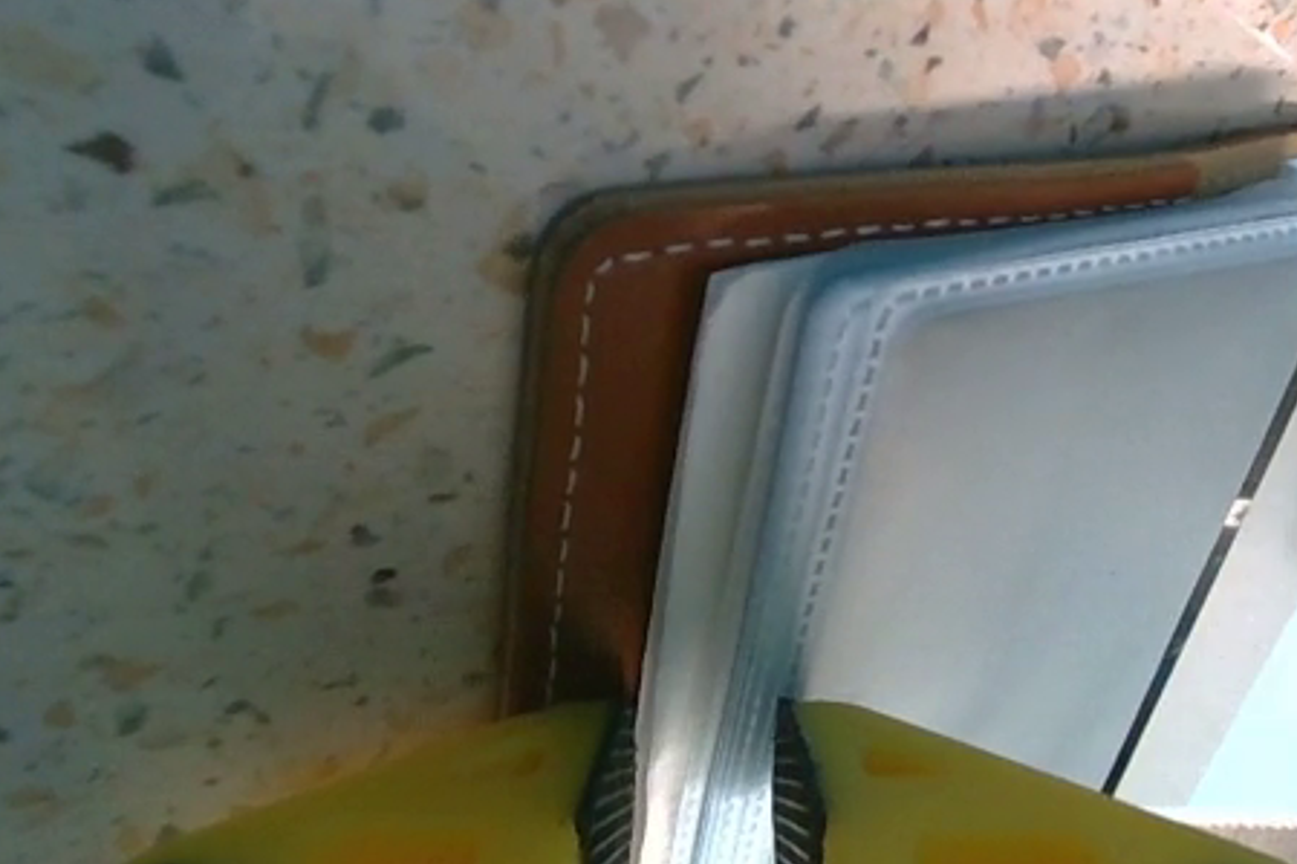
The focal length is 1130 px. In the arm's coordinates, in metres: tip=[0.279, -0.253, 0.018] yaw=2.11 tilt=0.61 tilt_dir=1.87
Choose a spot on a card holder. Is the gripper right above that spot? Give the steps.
Card holder: pixel (602, 374)
Going straight down, the gripper lands at: (702, 755)
Gap right in the picture ≈ -0.004 m
Gap up in the picture ≈ 0.038 m
Picture right, in the arm's axes = (cos(yaw), sin(yaw)) = (cos(2.11), sin(2.11)) = (-0.513, 0.858)
Picture up, in the arm's axes = (-sin(yaw), cos(yaw)) = (-0.858, -0.513)
Move = gap right × picture right + gap up × picture up = -0.004 × (-0.513, 0.858) + 0.038 × (-0.858, -0.513) = (-0.031, -0.023) m
New position = tip + move = (0.279, -0.253) + (-0.031, -0.023) = (0.248, -0.276) m
Length of the move = √((-0.031)² + (-0.023)²) = 0.039 m
Lined up (within 0.02 m)? 0.039 ≥ 0.02, so no
